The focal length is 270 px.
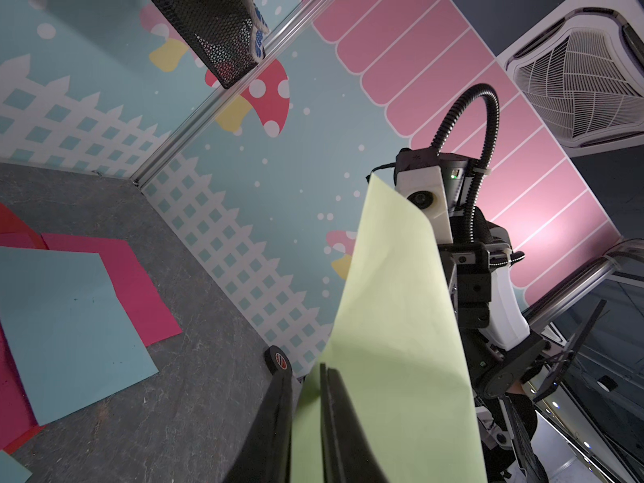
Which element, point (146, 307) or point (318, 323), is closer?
point (146, 307)

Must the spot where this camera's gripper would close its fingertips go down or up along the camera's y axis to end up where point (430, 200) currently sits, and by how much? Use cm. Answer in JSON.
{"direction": "up", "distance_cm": 7.8}

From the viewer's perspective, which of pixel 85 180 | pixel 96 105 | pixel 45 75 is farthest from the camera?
pixel 85 180

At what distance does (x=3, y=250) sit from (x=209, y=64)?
1.136ft

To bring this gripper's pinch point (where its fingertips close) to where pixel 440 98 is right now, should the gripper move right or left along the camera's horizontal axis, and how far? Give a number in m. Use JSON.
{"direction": "right", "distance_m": 0.325}

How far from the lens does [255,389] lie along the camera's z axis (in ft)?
1.841

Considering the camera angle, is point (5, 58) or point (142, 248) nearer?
point (5, 58)

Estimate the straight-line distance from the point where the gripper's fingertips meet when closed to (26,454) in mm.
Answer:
308

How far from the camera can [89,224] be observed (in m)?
0.450

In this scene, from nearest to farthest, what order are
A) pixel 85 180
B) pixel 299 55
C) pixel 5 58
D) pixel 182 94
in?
pixel 5 58, pixel 85 180, pixel 182 94, pixel 299 55

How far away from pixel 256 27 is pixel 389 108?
0.530 m

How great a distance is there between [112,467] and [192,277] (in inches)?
15.55

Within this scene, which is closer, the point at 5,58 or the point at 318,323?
the point at 5,58

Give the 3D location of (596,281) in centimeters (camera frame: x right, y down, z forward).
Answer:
(73.0, 9.8, 78.3)

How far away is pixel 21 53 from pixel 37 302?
0.315 m

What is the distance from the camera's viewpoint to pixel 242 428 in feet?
1.507

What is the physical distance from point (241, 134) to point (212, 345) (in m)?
0.528

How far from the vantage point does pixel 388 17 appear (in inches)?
28.56

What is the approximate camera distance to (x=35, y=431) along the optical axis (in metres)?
0.234

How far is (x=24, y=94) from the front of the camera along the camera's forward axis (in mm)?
365

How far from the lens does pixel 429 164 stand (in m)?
0.212

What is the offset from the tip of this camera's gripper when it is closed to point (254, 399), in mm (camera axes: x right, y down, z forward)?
(-128, 245, 439)

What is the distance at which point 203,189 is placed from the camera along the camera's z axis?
2.491ft

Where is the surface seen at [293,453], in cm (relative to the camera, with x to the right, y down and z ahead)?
(-0.9, 5.8, 8.0)

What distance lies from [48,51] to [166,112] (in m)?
0.285

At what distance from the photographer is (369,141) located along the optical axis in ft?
2.484

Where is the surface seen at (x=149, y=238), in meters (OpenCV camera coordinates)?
(-0.389, -0.006, 0.577)
